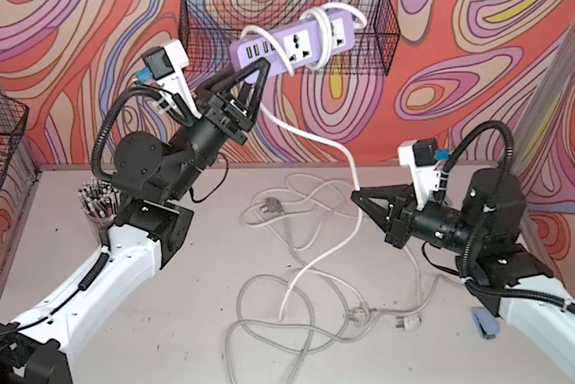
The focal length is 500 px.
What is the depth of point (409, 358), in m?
0.929
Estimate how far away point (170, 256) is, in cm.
62.8
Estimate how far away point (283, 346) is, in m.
0.928
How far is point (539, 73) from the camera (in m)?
1.077
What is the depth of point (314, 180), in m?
1.175
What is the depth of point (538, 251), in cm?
111.1
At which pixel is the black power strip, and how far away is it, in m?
(305, 288), 1.012 m
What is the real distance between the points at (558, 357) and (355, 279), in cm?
50.1
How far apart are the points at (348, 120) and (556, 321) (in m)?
0.737
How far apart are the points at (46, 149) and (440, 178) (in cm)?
93.5
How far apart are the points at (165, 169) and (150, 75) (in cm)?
11.7
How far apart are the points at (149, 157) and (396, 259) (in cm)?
67.3
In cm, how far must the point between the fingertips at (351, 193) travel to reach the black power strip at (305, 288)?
31.3
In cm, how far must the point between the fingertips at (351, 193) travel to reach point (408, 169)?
10.9
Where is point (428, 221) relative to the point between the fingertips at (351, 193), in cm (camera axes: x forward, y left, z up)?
-7.4, -9.0, -4.1
